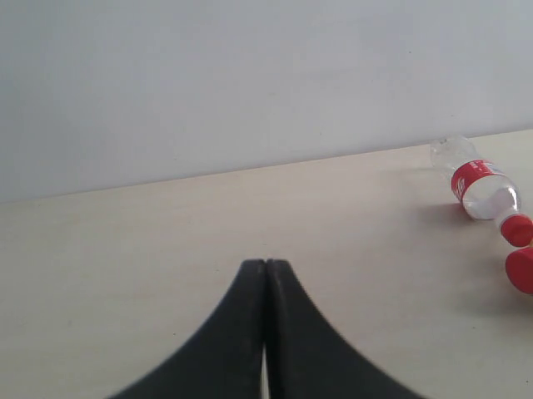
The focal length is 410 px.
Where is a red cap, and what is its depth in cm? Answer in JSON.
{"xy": [517, 228], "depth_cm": 40.0}
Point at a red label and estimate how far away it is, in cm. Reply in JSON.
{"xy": [472, 170], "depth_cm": 50.6}
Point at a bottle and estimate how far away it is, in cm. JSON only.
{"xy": [487, 194], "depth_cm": 47.8}
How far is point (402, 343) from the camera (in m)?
0.355
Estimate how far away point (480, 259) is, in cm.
44.4
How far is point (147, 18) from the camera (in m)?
0.577
